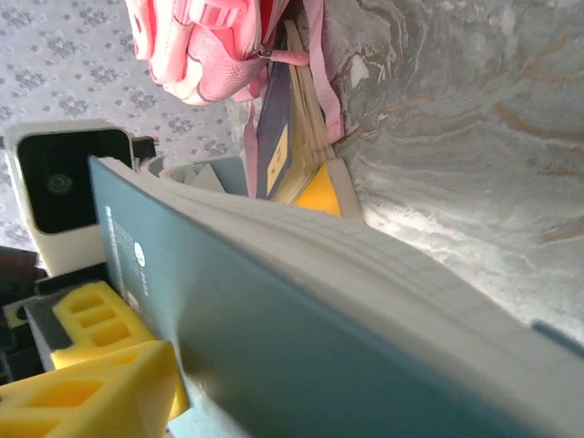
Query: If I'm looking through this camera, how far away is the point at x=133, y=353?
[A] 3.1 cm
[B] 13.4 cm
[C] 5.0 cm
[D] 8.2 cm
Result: D
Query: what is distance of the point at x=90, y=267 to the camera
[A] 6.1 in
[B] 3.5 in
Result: A
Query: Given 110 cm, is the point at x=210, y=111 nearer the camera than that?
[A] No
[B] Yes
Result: B
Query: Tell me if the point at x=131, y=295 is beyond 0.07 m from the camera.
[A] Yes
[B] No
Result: A
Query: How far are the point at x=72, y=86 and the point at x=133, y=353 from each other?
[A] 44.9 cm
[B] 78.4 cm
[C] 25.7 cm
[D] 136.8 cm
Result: B
